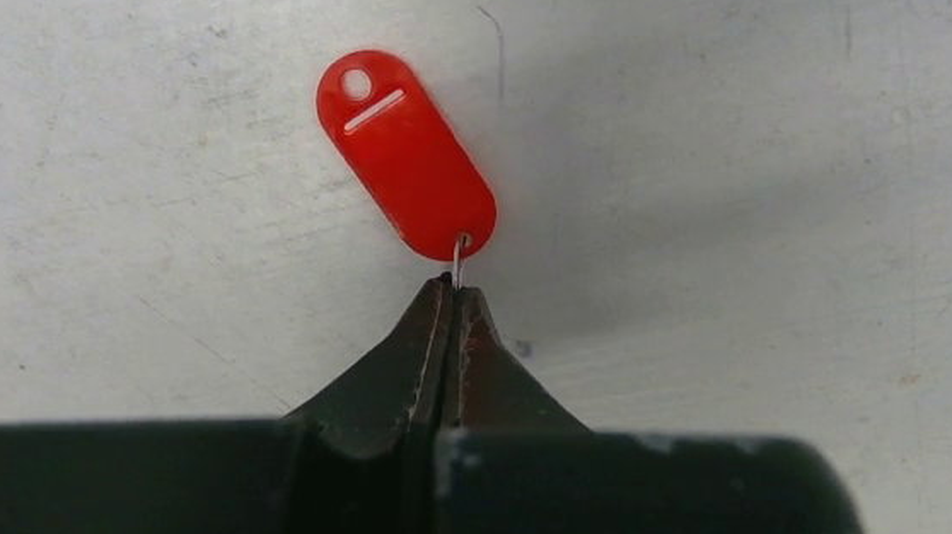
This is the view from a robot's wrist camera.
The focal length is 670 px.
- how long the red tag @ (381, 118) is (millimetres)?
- 49mm.
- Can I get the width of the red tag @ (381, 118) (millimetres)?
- 22mm.
